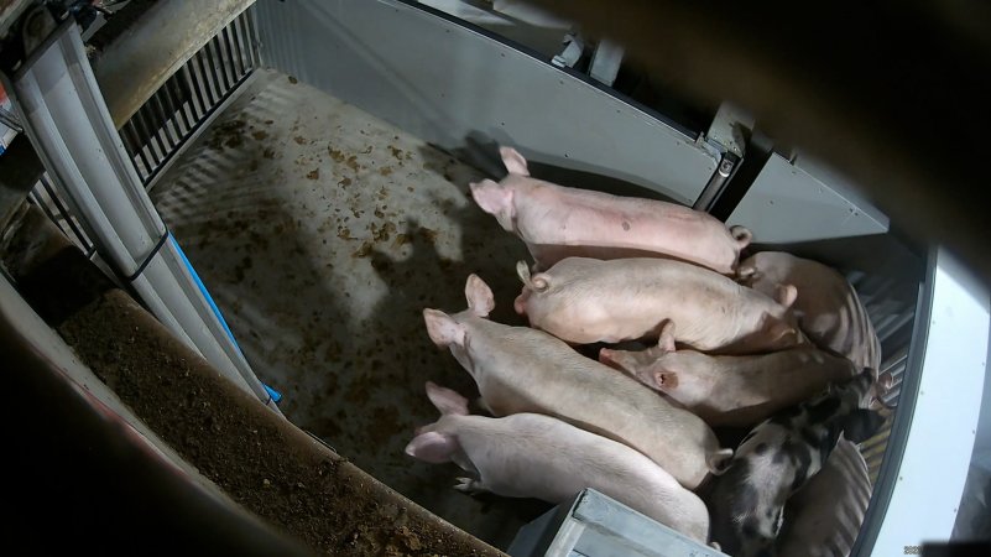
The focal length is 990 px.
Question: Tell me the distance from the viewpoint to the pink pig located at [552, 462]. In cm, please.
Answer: roughly 372.5 centimeters

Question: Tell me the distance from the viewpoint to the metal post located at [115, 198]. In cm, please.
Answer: roughly 243.6 centimeters

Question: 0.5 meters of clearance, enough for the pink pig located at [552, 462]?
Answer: yes

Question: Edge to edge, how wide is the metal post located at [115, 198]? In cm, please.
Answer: roughly 16.2 centimeters

